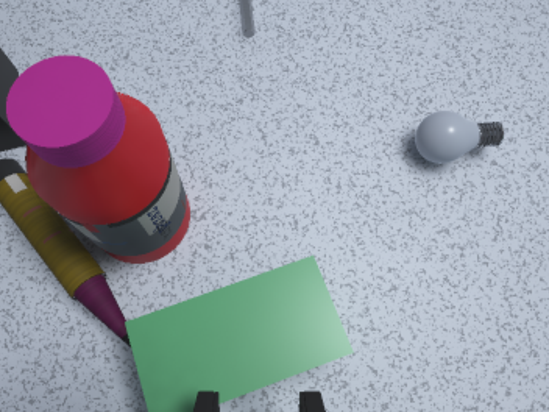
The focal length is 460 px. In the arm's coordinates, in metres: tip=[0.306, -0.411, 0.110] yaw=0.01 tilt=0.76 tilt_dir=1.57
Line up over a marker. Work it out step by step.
Marker: at (55, 244)
Going straight down, the gripper lands at: (257, 400)
Error right in the picture ~ -0.088 m
Error up in the picture ~ 0.065 m
Picture right, in the arm's axes = (cos(yaw), sin(yaw)) = (cos(0.01), sin(0.01)) = (1.000, 0.010)
Picture up, in the arm's axes = (-sin(yaw), cos(yaw)) = (-0.010, 1.000)
Move = error right * picture right + error up * picture up = -0.088 * (1.000, 0.010) + 0.065 * (-0.010, 1.000) = (-0.089, 0.064) m
New position = tip + move = (0.306, -0.411) + (-0.089, 0.064) = (0.217, -0.347) m
Distance to move = sqrt((-0.089)**2 + 0.064**2) = 0.110 m
Already lined up (within 0.02 m)? 0.110 >= 0.02, so no
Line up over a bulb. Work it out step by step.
Bulb: at (454, 136)
Going straight down, the gripper lands at: (257, 400)
Error right in the picture ~ 0.090 m
Error up in the picture ~ 0.113 m
Picture right, in the arm's axes = (cos(yaw), sin(yaw)) = (cos(0.01), sin(0.01)) = (1.000, 0.010)
Picture up, in the arm's axes = (-sin(yaw), cos(yaw)) = (-0.010, 1.000)
Move = error right * picture right + error up * picture up = 0.090 * (1.000, 0.010) + 0.113 * (-0.010, 1.000) = (0.089, 0.114) m
New position = tip + move = (0.306, -0.411) + (0.089, 0.114) = (0.395, -0.297) m
Distance to move = sqrt(0.089**2 + 0.114**2) = 0.145 m
Already lined up (within 0.02 m)? 0.145 >= 0.02, so no
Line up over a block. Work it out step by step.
Block: at (236, 339)
Going straight down, the gripper lands at: (257, 400)
Error right in the picture ~ -0.009 m
Error up in the picture ~ 0.023 m
Picture right, in the arm's axes = (cos(yaw), sin(yaw)) = (cos(0.01), sin(0.01)) = (1.000, 0.010)
Picture up, in the arm's axes = (-sin(yaw), cos(yaw)) = (-0.010, 1.000)
Move = error right * picture right + error up * picture up = -0.009 * (1.000, 0.010) + 0.023 * (-0.010, 1.000) = (-0.009, 0.023) m
New position = tip + move = (0.306, -0.411) + (-0.009, 0.023) = (0.297, -0.388) m
Distance to move = sqrt((-0.009)**2 + 0.023**2) = 0.025 m
Already lined up (within 0.02 m)? 0.025 >= 0.02, so no
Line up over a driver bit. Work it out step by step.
Driver bit: at (245, 2)
Going straight down, the gripper lands at: (257, 400)
Error right in the picture ~ -0.005 m
Error up in the picture ~ 0.208 m
Picture right, in the arm's axes = (cos(yaw), sin(yaw)) = (cos(0.01), sin(0.01)) = (1.000, 0.010)
Picture up, in the arm's axes = (-sin(yaw), cos(yaw)) = (-0.010, 1.000)
Move = error right * picture right + error up * picture up = -0.005 * (1.000, 0.010) + 0.208 * (-0.010, 1.000) = (-0.007, 0.208) m
New position = tip + move = (0.306, -0.411) + (-0.007, 0.208) = (0.299, -0.203) m
Distance to move = sqrt((-0.007)**2 + 0.208**2) = 0.208 m
Already lined up (within 0.02 m)? 0.208 >= 0.02, so no
